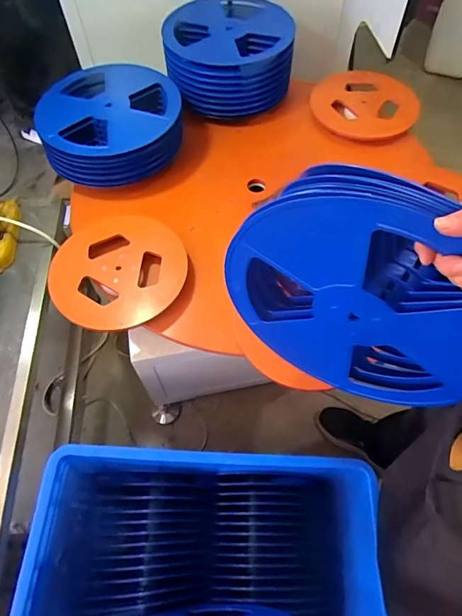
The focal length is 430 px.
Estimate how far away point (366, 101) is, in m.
1.09
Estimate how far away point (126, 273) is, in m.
0.85
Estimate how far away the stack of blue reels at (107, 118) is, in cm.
99.6
